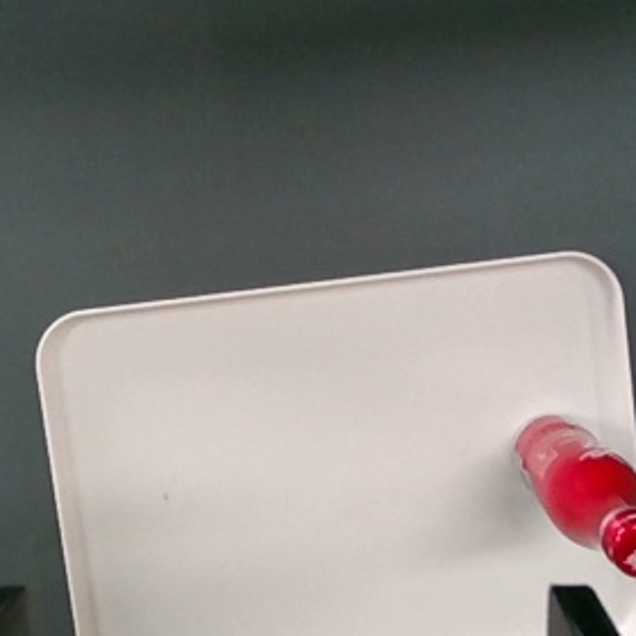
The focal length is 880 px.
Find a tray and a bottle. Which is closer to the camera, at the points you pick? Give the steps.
Tray: pixel (280, 462), depth ≈ 57.0 cm
Bottle: pixel (591, 491), depth ≈ 42.8 cm
Depths: 42.8 < 57.0
Answer: bottle
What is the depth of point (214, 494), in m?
0.570
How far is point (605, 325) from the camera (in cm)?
56.6
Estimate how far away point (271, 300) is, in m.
0.564
